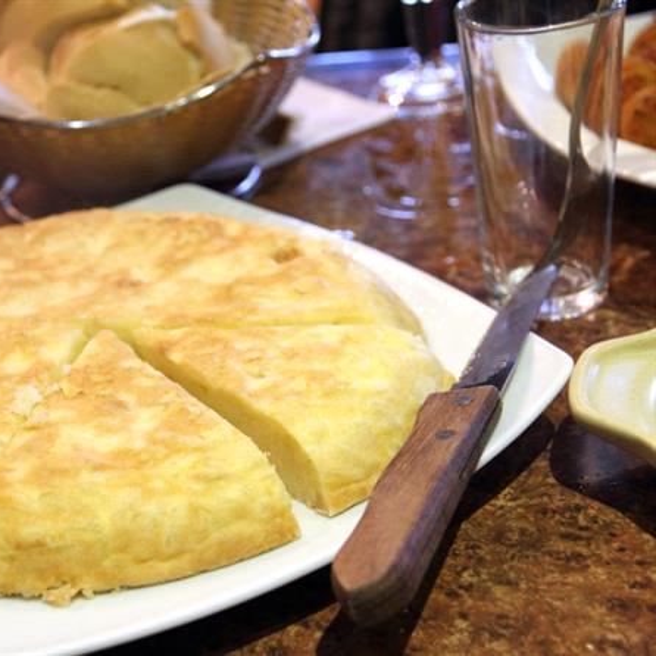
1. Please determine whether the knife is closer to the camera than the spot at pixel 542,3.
yes
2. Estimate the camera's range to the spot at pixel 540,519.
67.3 centimetres
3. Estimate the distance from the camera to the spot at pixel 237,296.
76.1 centimetres
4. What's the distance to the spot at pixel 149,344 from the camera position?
73.5 centimetres
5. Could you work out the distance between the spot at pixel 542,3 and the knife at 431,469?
27.3 centimetres
